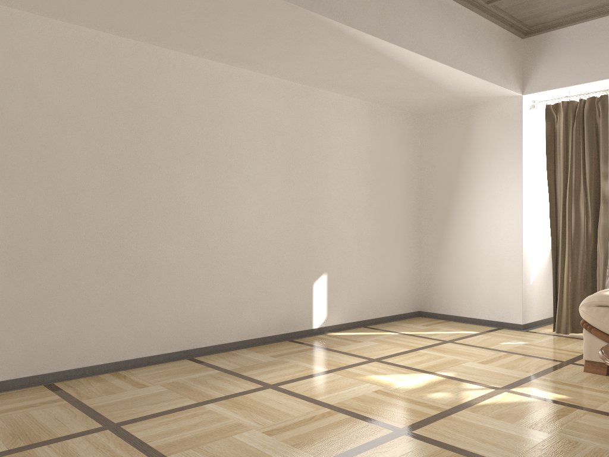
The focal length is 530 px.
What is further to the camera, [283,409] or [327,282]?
[327,282]

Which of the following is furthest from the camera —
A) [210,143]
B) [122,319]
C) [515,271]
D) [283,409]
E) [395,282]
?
[395,282]

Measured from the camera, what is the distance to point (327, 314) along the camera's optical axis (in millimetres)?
5023

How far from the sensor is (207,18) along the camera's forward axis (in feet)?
10.9

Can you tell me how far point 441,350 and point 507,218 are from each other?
68.1 inches

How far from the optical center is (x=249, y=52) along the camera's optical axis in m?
3.95

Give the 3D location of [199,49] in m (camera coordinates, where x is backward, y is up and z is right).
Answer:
(-3.89, 1.32, -0.77)

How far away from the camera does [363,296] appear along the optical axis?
5365mm

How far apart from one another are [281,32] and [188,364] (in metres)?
2.41

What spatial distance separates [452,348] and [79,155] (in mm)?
3188

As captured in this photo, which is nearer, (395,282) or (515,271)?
(515,271)

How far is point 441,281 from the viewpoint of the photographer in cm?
582

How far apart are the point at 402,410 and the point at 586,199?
3146 mm

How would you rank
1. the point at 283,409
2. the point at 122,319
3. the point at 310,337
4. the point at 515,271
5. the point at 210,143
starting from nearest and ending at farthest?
the point at 283,409
the point at 122,319
the point at 210,143
the point at 310,337
the point at 515,271

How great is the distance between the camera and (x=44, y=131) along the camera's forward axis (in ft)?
10.9

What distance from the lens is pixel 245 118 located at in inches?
172

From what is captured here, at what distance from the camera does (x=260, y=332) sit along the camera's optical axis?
14.6 feet

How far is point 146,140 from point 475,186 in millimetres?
3414

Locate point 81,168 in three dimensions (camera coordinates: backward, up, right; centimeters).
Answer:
(-346, 39, -146)

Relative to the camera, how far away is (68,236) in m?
3.41

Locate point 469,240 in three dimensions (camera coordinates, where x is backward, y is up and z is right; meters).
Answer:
(-5.57, -0.13, 1.74)

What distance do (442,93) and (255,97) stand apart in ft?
6.15

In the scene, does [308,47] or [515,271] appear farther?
[515,271]
